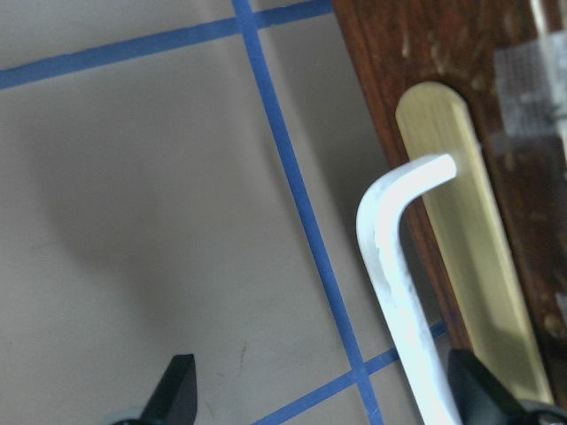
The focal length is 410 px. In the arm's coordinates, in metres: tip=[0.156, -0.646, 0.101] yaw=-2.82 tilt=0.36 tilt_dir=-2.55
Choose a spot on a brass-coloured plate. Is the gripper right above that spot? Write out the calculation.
Brass-coloured plate: at (431, 114)
Spot straight below the gripper: (251, 303)
Offset right in the picture: about 0.015 m
Offset up in the picture: about 0.086 m
Picture right, in the arm's axes = (cos(yaw), sin(yaw)) = (cos(-2.82), sin(-2.82)) = (-0.949, -0.316)
Picture up, in the arm's axes = (-sin(yaw), cos(yaw)) = (0.316, -0.949)
Move = offset right * picture right + offset up * picture up = 0.015 * (-0.949, -0.316) + 0.086 * (0.316, -0.949) = (0.013, -0.086) m
Goal = tip + move = (0.156, -0.646) + (0.013, -0.086) = (0.169, -0.732) m
Length of the move = sqrt(0.013^2 + (-0.086)^2) = 0.087 m
Lined up (within 0.02 m)? 0.087 >= 0.02, so no
